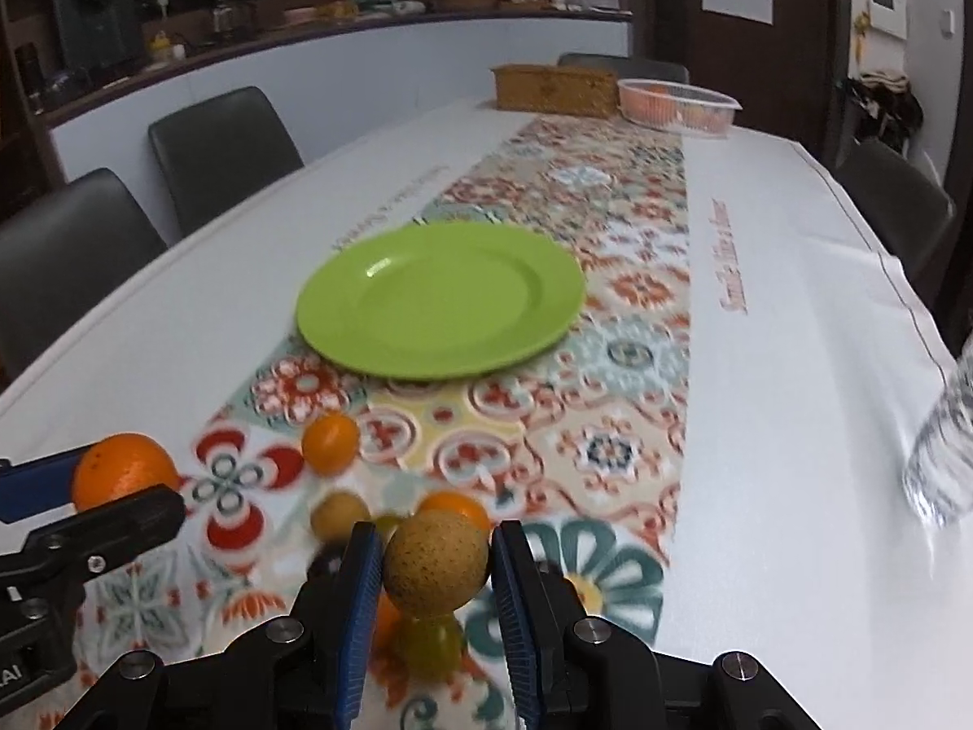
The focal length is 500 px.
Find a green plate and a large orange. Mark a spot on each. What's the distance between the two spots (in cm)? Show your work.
Green plate: at (449, 300), depth ≈ 38.2 cm
Large orange: at (119, 465), depth ≈ 12.9 cm
Gap across the image ≈ 14.3 cm
Depth gap = 38.2 - 12.9 = 25.3 cm
Straight-line distance = √(gap across the image² + depth gap²) = √(14.3² + 25.3²) = 29.1 cm
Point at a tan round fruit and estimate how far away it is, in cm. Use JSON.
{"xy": [436, 557], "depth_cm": 10.9}
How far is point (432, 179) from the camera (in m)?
0.618
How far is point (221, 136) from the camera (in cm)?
99.2
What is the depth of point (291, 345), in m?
0.367
